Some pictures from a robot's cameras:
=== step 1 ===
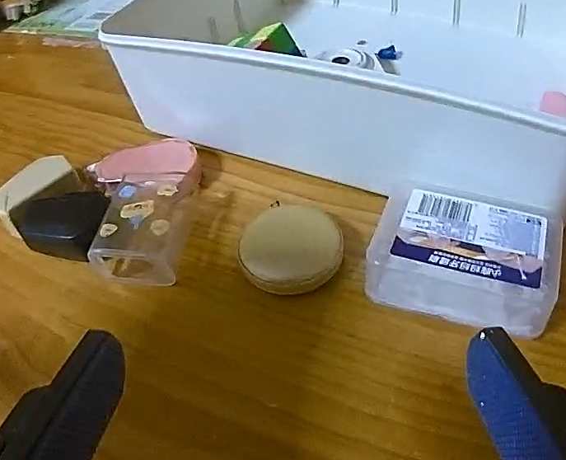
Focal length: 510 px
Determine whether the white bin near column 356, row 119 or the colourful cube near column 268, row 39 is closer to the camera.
white bin
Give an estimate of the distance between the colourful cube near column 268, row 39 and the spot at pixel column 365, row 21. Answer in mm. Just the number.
182
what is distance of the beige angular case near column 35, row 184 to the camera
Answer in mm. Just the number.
304
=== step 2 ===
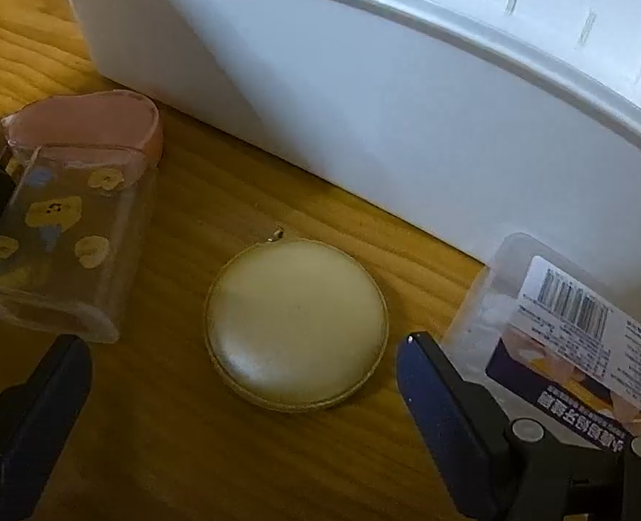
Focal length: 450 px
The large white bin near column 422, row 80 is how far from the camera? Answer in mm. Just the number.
112
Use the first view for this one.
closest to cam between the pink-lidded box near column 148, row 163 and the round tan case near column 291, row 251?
round tan case
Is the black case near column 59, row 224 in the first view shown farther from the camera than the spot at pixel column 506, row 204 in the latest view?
Yes
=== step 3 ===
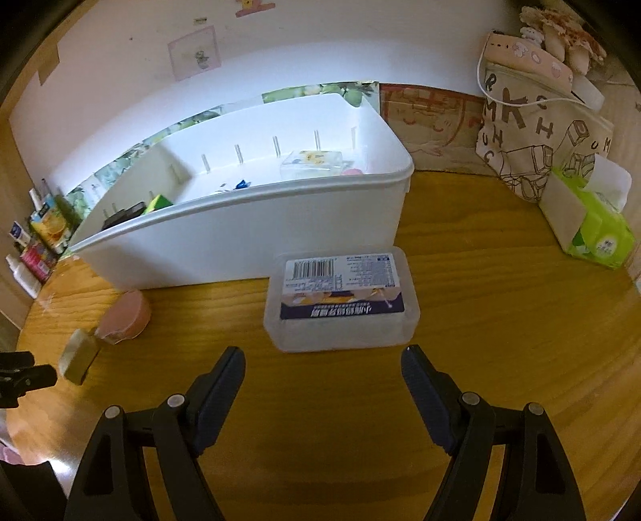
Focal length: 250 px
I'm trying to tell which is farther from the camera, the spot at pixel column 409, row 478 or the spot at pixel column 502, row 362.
spot at pixel column 502, row 362
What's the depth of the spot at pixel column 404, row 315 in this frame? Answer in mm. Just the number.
129
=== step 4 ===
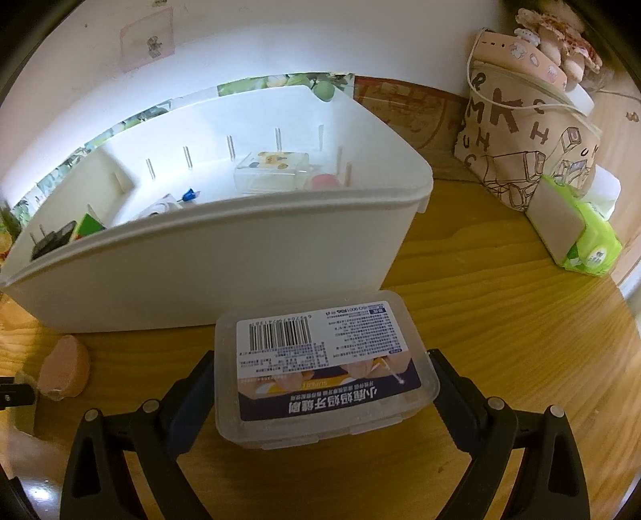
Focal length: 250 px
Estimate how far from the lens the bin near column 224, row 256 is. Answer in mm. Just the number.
88
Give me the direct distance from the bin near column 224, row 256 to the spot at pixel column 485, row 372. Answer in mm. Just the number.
154
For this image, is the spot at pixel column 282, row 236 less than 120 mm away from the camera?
Yes
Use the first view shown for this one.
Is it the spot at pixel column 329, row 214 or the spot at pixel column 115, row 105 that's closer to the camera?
spot at pixel column 329, row 214
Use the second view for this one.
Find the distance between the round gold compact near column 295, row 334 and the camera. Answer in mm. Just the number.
125
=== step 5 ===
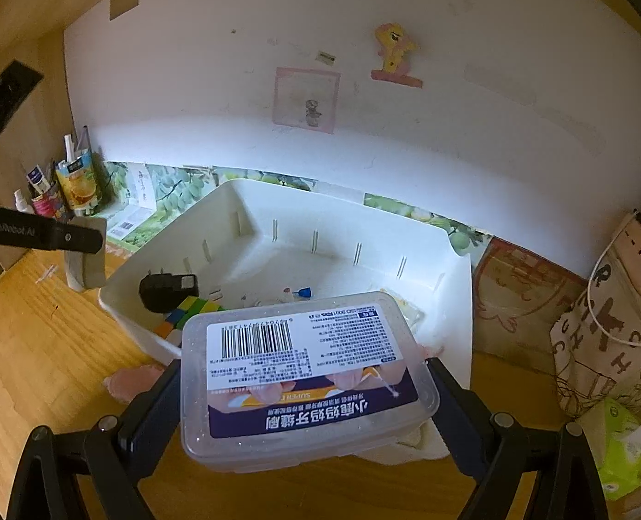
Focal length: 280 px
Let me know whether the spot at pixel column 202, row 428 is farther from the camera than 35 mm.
Yes
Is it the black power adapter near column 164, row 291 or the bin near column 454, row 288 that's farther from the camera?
bin
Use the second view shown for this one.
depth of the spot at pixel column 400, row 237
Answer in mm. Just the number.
166
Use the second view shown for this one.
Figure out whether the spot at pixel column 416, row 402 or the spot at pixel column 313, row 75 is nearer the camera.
spot at pixel column 416, row 402
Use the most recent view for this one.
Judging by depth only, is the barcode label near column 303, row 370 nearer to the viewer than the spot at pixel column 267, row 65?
Yes
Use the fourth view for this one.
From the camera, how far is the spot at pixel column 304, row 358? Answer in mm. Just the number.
94
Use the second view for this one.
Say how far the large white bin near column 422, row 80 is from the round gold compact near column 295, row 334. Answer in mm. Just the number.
77
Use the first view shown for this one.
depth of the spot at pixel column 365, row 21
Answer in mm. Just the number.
433
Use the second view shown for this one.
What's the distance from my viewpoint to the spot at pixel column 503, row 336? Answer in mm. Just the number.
113
